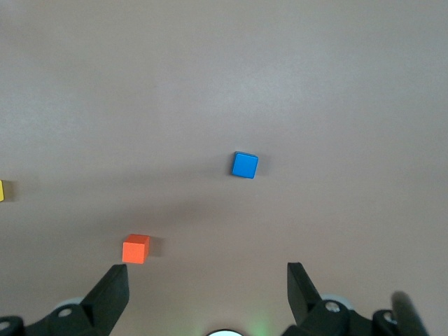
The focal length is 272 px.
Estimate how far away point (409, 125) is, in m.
0.639
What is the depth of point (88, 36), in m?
0.592
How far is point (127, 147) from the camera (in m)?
0.635
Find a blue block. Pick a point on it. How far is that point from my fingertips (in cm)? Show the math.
Where the fingertips would meet: at (208, 267), depth ≈ 16.4 cm
Blue block: at (246, 164), depth ≈ 60.0 cm
Ahead = object depth - fingertip depth = 60.0 - 16.4 = 43.6 cm
Right of the fingertips ≈ 5.6 cm
Down from the fingertips ≈ -6.9 cm
Distance = √(ahead² + right² + down²) = √(43.6² + 5.6² + (-6.9)²) = 44.5 cm
